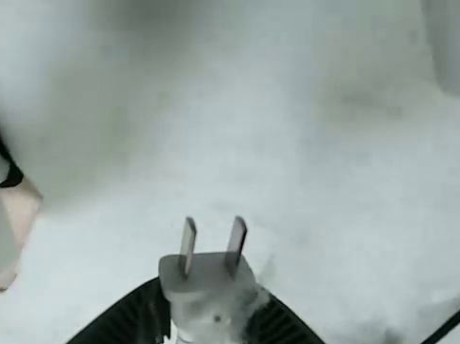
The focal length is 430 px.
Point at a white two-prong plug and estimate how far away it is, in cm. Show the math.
Pixel: (213, 292)
Endpoints: (167, 299), (259, 285)
Size in pixels = √((259 - 167)² + (299 - 285)²) = 93 px
Real size ≈ 2.7 cm
Distance from the camera = focal length × real size / size in pixels = 430 × 2.7 / 93 = 12.5 cm
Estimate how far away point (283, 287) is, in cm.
22.1
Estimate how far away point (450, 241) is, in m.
0.202
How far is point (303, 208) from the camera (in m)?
0.199
